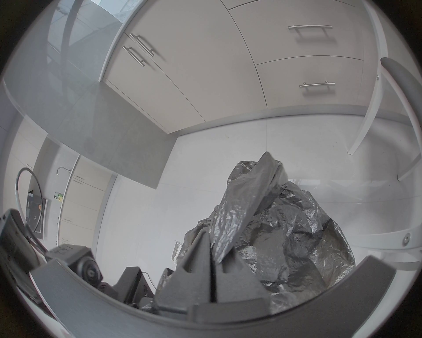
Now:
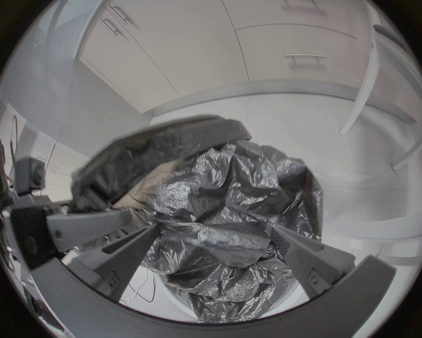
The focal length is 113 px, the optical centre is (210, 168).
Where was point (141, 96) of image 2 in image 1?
[168, 120]
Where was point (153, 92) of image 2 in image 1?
[180, 117]
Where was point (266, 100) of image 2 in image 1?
[282, 124]
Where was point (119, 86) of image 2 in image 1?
[147, 110]
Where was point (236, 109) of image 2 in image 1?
[256, 132]
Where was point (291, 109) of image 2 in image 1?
[305, 132]
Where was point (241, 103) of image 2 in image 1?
[260, 126]
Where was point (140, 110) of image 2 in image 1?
[167, 131]
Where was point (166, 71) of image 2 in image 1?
[193, 100]
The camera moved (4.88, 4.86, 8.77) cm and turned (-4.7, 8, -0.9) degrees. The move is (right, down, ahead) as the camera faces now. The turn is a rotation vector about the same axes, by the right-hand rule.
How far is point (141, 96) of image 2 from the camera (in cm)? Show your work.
In image 1: (168, 120)
Lens distortion: too large to triangulate
Depth by eye ≈ 58.2 cm
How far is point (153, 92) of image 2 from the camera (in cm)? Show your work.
In image 1: (180, 117)
Lens distortion: too large to triangulate
Depth by eye ≈ 54.8 cm
